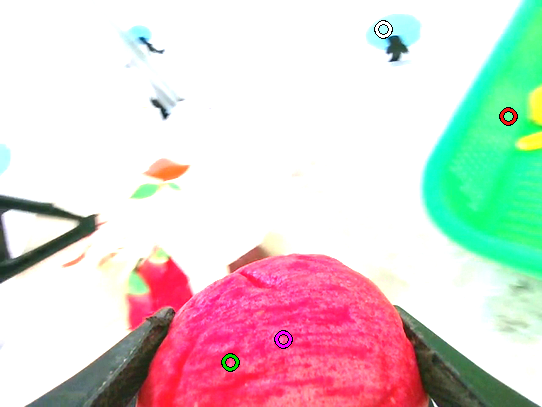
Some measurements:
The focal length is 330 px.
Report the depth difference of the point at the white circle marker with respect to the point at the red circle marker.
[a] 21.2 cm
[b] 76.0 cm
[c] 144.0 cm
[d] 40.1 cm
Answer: a
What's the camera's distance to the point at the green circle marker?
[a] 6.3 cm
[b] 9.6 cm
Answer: a
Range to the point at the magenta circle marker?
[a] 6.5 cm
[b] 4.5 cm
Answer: a
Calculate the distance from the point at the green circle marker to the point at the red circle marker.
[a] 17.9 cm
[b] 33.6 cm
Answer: b
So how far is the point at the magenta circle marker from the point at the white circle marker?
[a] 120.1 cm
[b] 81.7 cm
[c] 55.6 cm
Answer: c
